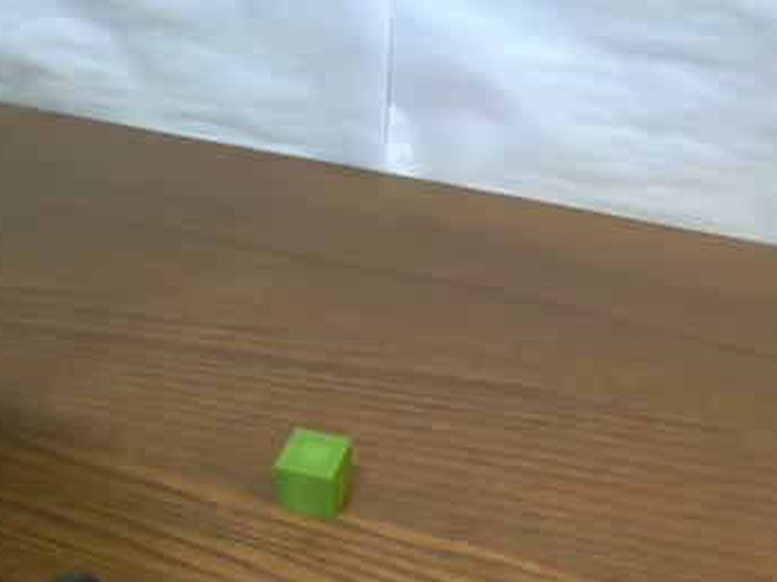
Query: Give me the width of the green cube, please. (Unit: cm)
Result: 3.3 cm
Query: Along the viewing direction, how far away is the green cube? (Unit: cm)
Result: 32.0 cm
